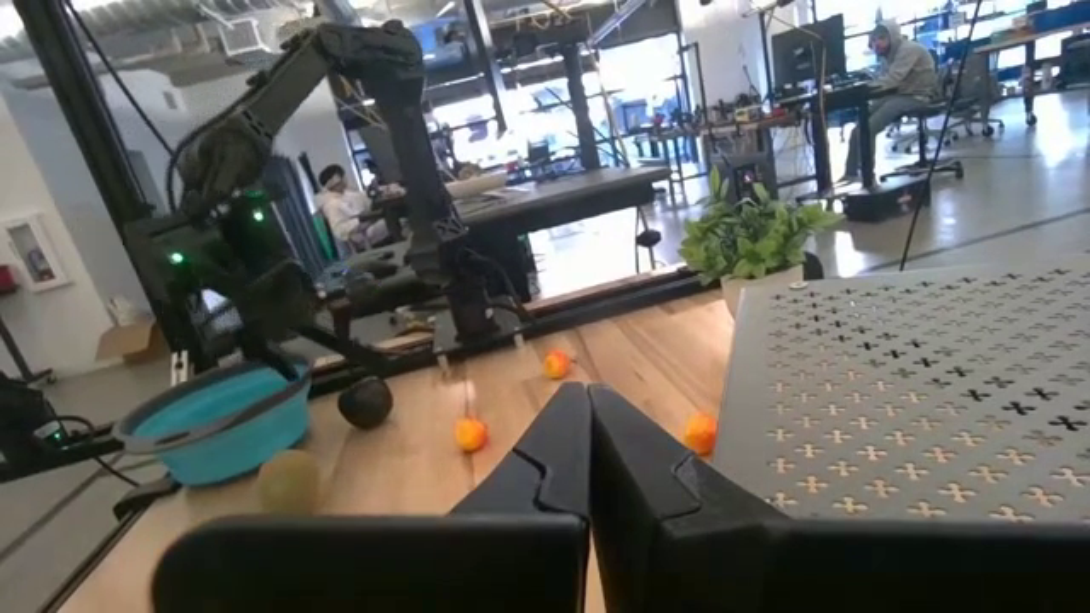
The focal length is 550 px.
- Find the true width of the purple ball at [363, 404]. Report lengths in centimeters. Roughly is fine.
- Approx. 5 centimeters.
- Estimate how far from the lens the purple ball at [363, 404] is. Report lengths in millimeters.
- Approx. 604 millimeters.
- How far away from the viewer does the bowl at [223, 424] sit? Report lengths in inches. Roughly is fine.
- Approx. 21 inches.
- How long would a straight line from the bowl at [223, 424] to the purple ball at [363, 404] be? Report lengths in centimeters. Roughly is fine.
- Approx. 13 centimeters.
